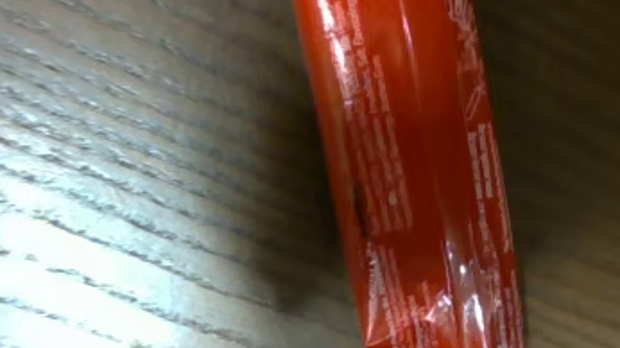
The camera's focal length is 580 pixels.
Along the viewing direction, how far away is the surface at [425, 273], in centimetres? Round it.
10 centimeters.
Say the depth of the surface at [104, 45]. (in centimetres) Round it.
10 centimeters.
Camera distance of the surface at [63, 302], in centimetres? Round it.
11 centimeters.
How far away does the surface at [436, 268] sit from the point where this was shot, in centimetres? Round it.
10 centimeters.
